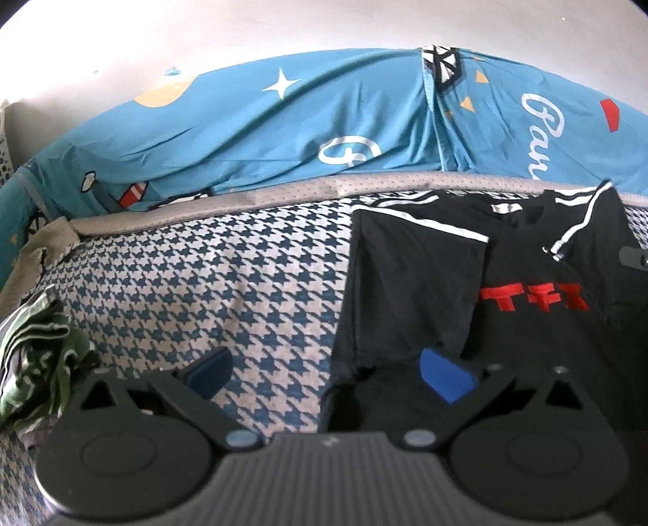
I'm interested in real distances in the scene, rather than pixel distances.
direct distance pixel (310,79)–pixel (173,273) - 278 mm
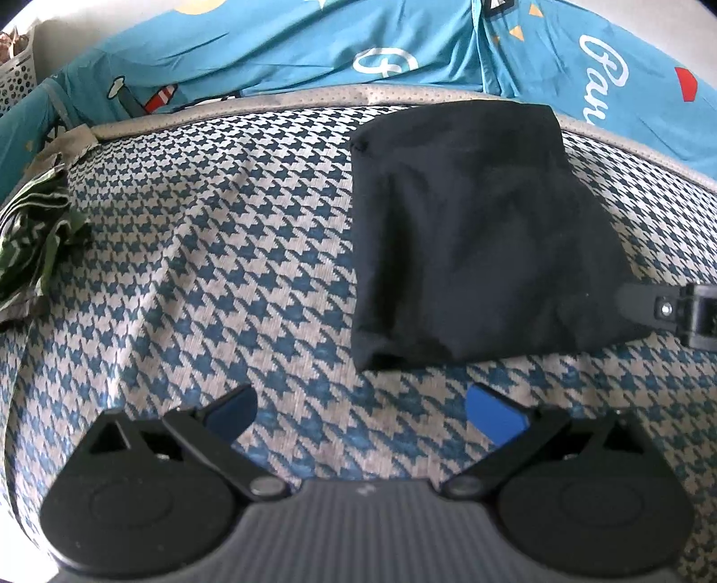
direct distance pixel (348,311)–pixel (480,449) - 108 mm
